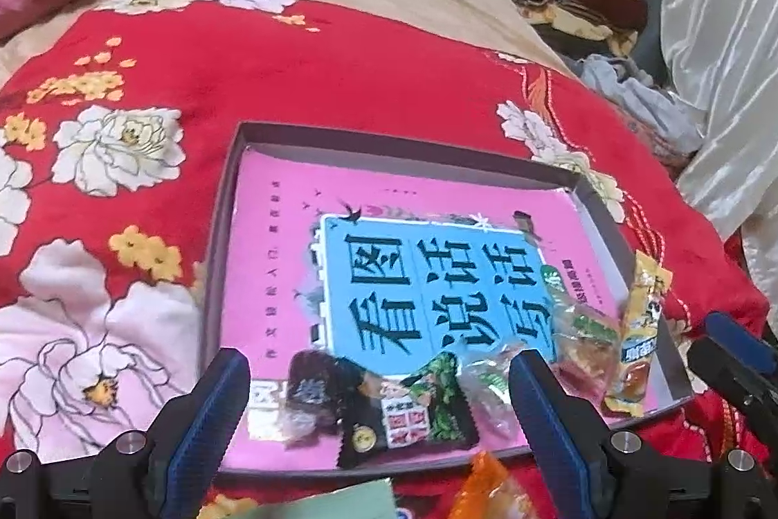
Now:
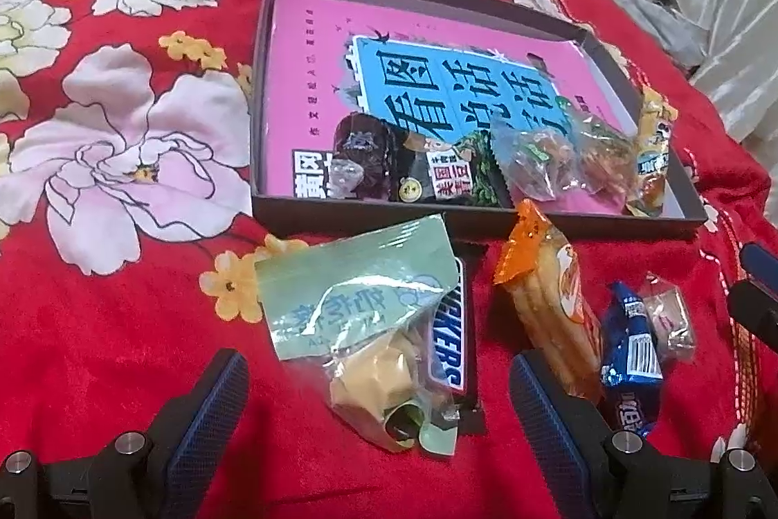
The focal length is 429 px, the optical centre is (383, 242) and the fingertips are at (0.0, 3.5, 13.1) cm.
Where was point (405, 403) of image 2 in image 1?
out of view
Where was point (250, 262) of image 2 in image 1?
[203, 516]
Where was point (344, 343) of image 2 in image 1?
out of view
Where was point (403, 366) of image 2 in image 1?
out of view
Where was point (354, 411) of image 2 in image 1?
out of view
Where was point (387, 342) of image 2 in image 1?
out of view
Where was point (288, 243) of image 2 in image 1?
[238, 503]
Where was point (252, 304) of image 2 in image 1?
out of view
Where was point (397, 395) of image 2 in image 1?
out of view
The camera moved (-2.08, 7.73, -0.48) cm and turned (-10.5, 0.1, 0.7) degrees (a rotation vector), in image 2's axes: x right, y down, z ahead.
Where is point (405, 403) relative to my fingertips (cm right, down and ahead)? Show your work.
Same point in image 1: out of view, so can't triangulate
Estimated depth ~ 14.4 cm
Right of the camera ~ 0.8 cm
Down from the camera ~ 5.7 cm
From the fingertips = (right, down, depth) - fingertips = (0.8, 5.7, 14.4) - (0.0, 3.5, 13.1) = (0.8, 2.2, 1.3) cm
Is that point where the fingertips would close? no
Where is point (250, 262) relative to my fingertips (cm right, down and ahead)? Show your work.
Same point in image 1: (203, 516)
Lens distortion: too large to triangulate
Estimated depth ~ 15.9 cm
Right of the camera ~ -5.1 cm
Down from the camera ~ 0.8 cm
From the fingertips = (right, down, depth) - fingertips = (-5.1, 0.8, 15.9) - (0.0, 3.5, 13.1) = (-5.1, -2.7, 2.8) cm
Is that point where the fingertips would close? no
